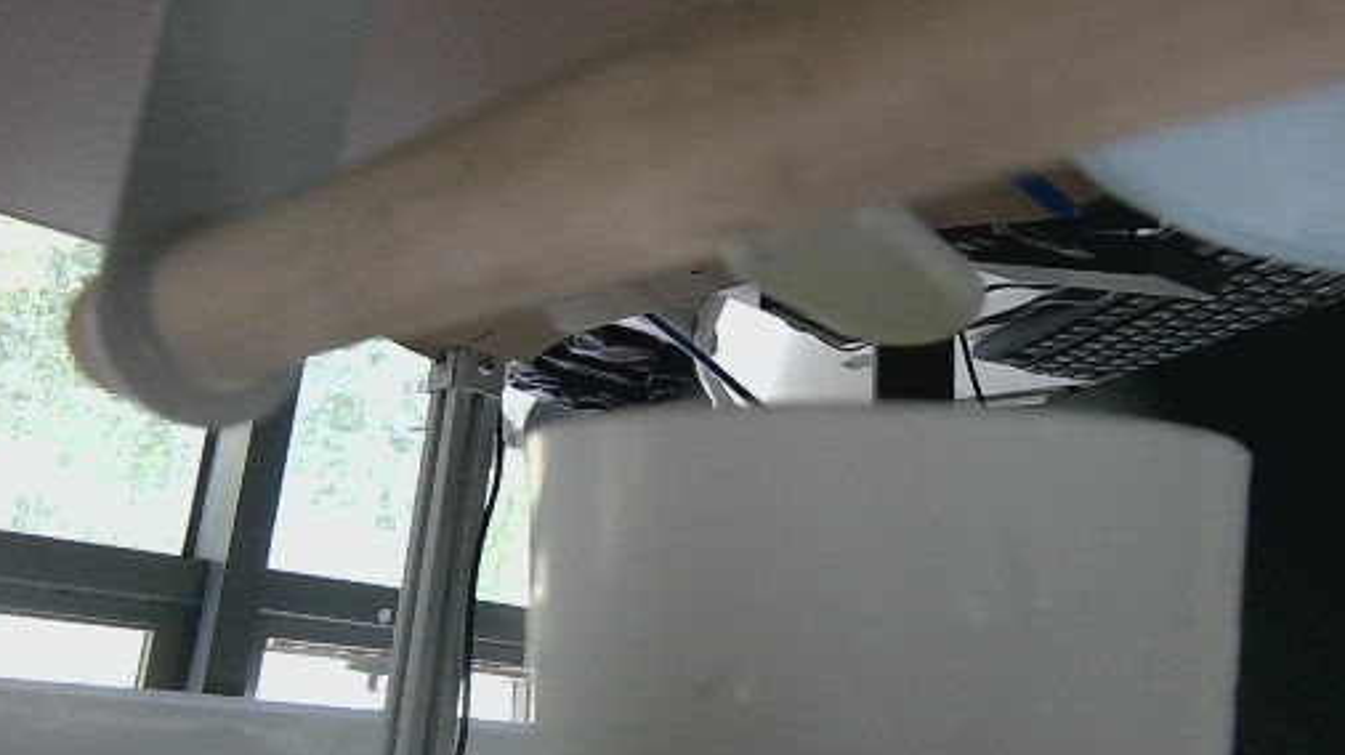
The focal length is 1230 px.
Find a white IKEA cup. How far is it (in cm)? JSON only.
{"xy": [889, 671], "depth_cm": 8.5}
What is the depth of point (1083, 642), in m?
0.09
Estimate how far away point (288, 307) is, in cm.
9.2
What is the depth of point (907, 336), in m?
0.13
